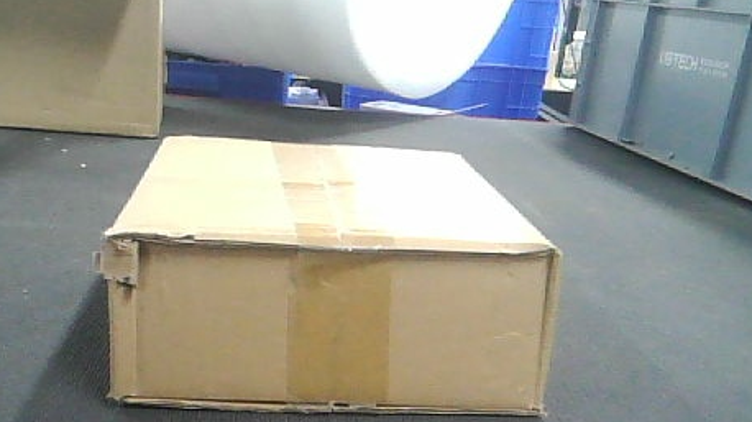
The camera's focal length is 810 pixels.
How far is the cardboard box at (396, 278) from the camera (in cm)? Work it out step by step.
Actual size ≈ 22.5 cm
Edges: (100, 267), (558, 285)
Size in the image = √((558 - 100)² + (285 - 267)²) = 458 px
Depth = focal length · actual size / size in the image = 810 · 22.5 / 458 = 39.8 cm
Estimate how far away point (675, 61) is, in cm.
102.8
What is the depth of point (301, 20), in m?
1.075
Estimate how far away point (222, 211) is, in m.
0.429
